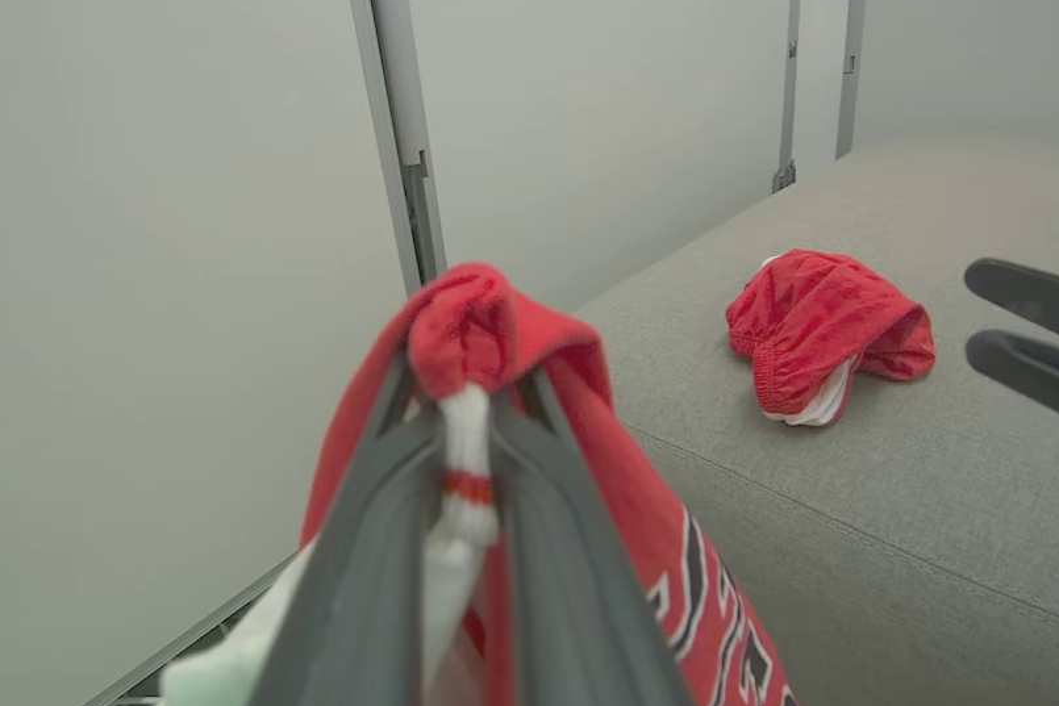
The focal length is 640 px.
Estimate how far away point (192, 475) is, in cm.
66.9
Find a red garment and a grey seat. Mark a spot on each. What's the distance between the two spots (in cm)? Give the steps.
Red garment: at (818, 313), depth: about 44.4 cm
Grey seat: at (1041, 631), depth: about 32.5 cm
Difference across the image: about 17.5 cm
Depth difference = 44.4 - 32.5 = 11.9 cm
Distance = sqrt(difference across the image^2 + depth difference^2) = sqrt(17.5^2 + 11.9^2) = 21.2 cm
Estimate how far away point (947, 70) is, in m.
1.225
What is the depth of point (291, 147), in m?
0.670
